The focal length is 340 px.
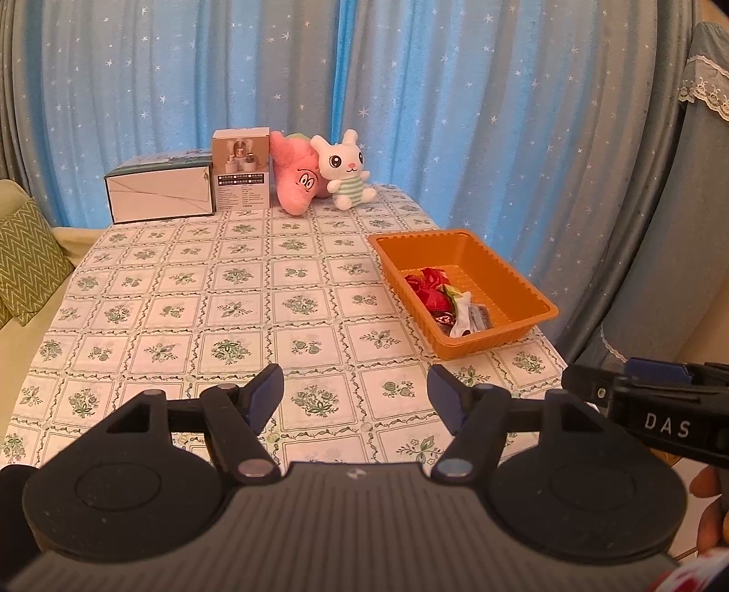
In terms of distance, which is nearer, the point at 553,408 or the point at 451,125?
the point at 553,408

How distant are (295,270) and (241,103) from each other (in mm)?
665

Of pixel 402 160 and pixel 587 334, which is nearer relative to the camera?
pixel 402 160

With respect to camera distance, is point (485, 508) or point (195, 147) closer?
point (485, 508)

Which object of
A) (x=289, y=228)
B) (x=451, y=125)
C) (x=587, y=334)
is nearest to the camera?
(x=289, y=228)

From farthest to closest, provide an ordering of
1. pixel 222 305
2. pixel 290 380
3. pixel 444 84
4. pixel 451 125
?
pixel 451 125
pixel 444 84
pixel 222 305
pixel 290 380

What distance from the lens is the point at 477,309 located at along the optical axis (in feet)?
1.64

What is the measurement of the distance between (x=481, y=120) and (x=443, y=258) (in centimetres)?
59.0

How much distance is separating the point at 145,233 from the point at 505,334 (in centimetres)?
73.1

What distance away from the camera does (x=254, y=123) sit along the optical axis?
940mm

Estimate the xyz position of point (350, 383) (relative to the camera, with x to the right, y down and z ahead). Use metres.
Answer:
(-0.006, 0.116, 0.402)

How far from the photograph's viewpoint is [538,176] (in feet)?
3.38

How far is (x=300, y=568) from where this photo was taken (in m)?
0.04

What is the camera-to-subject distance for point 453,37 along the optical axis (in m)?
0.78

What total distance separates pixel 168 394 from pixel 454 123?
1.02 metres

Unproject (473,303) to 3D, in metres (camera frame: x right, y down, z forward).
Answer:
(0.201, 0.026, 0.555)

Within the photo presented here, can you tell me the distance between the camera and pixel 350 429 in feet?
1.15

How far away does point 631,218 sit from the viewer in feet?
3.15

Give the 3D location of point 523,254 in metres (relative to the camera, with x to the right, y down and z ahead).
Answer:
(0.668, -0.133, 1.232)

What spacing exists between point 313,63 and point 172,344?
0.79 m

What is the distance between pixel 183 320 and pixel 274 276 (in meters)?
0.17

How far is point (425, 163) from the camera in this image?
1025 millimetres

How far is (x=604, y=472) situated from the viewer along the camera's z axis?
1.88 inches
